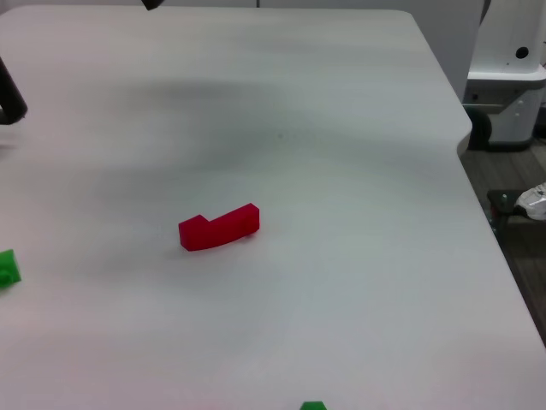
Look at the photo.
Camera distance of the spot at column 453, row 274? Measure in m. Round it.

0.29 metres

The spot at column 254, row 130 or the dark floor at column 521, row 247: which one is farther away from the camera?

the dark floor at column 521, row 247

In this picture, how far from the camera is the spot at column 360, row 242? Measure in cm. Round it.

31 centimetres

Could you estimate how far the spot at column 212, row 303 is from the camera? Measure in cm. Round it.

27 centimetres

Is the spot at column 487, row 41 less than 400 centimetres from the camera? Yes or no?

yes

